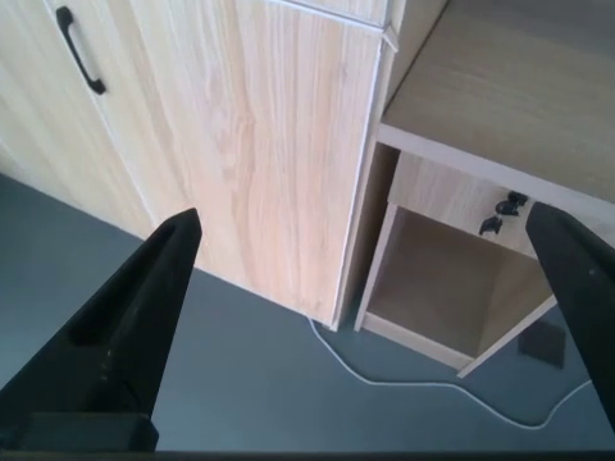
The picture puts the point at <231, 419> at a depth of 36.6 inches.
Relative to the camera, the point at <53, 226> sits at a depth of 47.5 inches.
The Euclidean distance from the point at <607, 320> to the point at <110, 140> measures 30.2 inches.
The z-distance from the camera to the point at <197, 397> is 37.5 inches.
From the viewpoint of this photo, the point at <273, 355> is 39.7 inches away.
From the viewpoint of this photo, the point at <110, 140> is 28.4 inches away.
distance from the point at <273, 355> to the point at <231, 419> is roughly 6.6 inches
